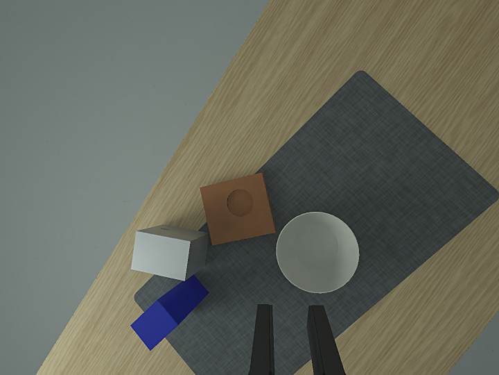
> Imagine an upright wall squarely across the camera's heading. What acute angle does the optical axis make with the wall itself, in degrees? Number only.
11
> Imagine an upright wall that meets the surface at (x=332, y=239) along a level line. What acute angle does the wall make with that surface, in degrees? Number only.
89
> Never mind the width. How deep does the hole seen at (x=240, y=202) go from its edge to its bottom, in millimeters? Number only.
6
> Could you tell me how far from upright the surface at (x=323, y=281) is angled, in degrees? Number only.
27
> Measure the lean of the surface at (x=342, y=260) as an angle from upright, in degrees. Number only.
38
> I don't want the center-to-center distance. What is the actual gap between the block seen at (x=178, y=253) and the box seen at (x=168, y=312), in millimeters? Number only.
17
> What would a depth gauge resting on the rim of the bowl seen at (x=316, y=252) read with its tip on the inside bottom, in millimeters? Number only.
52
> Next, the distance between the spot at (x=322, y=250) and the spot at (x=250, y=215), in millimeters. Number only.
134
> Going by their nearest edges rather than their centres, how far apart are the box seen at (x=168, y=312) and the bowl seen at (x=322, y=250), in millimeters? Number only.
150
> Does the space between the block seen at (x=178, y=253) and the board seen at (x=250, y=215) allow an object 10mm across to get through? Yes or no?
No.
